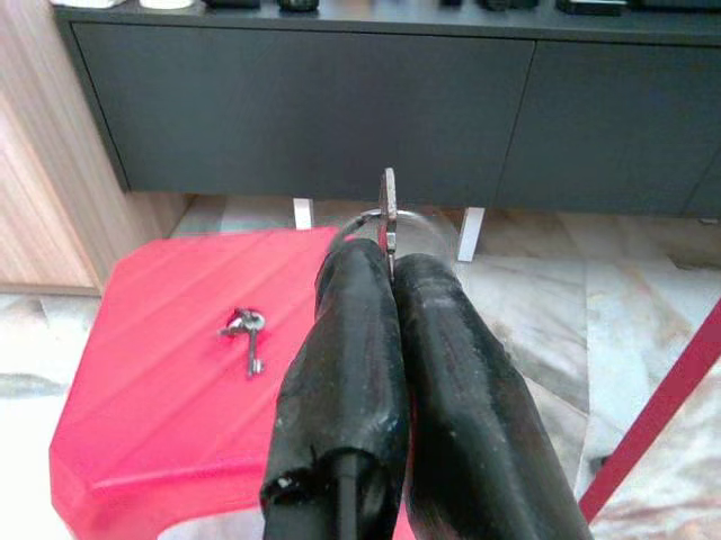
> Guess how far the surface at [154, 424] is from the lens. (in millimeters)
319
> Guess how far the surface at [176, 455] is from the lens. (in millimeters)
304
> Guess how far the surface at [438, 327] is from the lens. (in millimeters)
64
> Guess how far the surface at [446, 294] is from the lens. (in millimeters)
73
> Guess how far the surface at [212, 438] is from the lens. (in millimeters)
312
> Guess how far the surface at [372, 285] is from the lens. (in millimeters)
70
